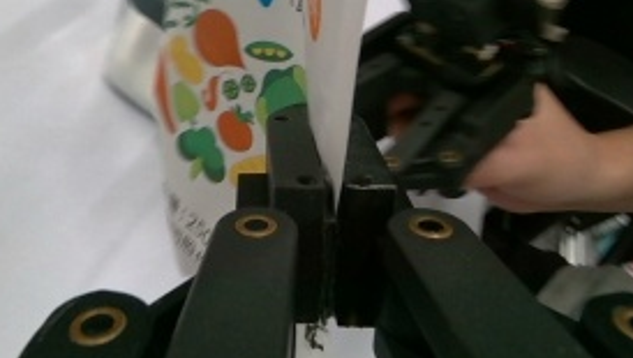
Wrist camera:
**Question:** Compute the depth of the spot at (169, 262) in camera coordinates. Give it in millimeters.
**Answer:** Close to 246 millimeters.

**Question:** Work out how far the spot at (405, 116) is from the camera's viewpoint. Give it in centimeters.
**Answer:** That's 24.4 centimeters.

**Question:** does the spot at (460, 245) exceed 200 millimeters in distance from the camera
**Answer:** Nope

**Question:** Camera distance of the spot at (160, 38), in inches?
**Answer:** Maybe 9.0 inches.

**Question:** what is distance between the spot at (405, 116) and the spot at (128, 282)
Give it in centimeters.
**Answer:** Estimated: 15.3 centimeters.

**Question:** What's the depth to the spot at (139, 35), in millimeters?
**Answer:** It's roughly 233 millimeters from the lens.

